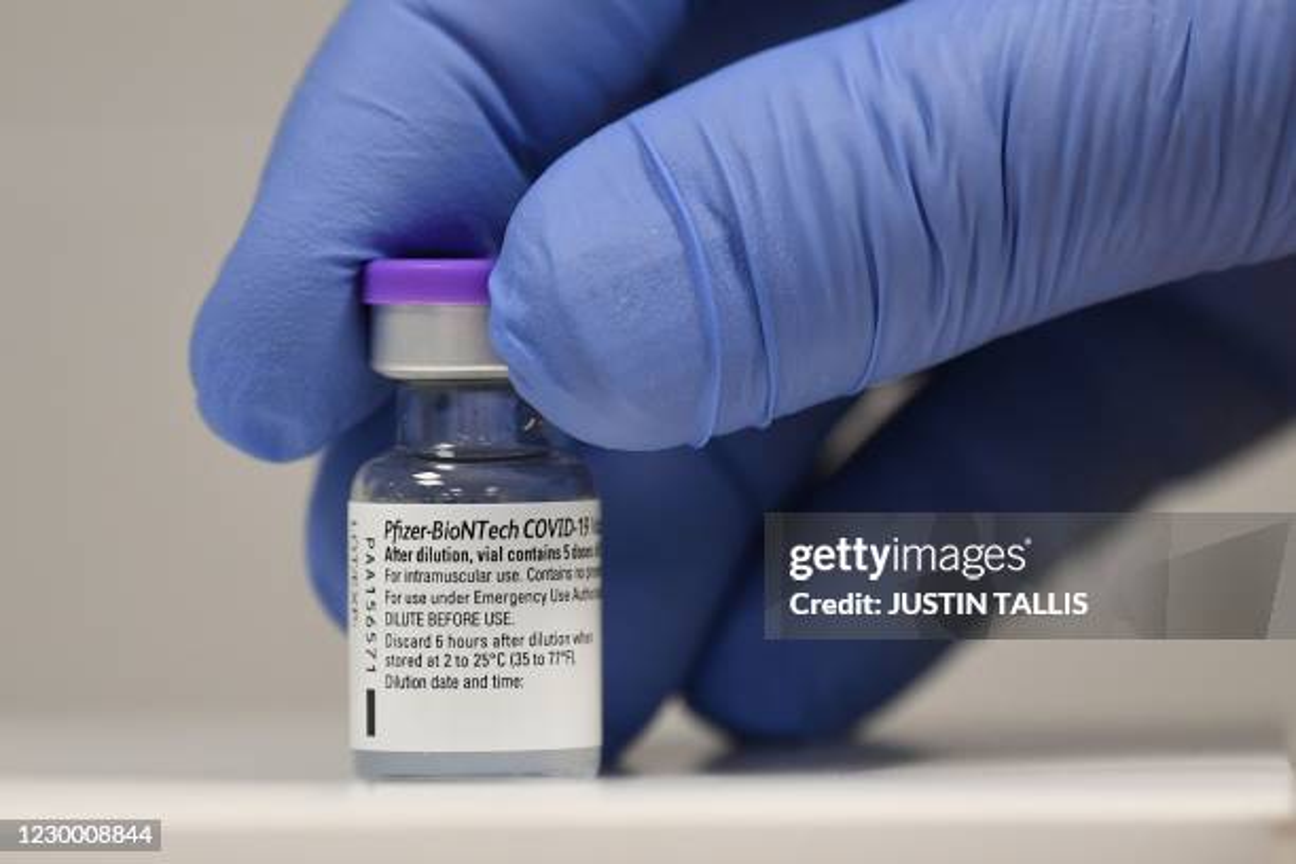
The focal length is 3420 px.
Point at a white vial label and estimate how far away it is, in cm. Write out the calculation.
Location: (475, 625)
Edges: (350, 606), (600, 646)
Size in the image = sqrt((600 - 350)^2 + (646 - 606)^2) = 253 px
Physical size: about 1.7 cm
Depth = focal length * physical size / size in the image = 3420 * 1.7 / 253 = 23.0 cm
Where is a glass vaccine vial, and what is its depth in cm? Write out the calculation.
Location: (466, 555)
Edges: (437, 263), (492, 771)
Size in the image = sqrt((492 - 437)^2 + (771 - 263)^2) = 511 px
Physical size: about 3.4 cm
Depth = focal length * physical size / size in the image = 3420 * 3.4 / 511 = 22.8 cm
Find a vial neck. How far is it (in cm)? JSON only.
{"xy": [466, 420], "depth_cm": 23.1}
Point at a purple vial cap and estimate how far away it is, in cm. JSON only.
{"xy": [428, 282], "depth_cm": 22.5}
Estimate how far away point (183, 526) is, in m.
0.31
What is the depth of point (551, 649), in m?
0.23
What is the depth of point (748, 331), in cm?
21.9
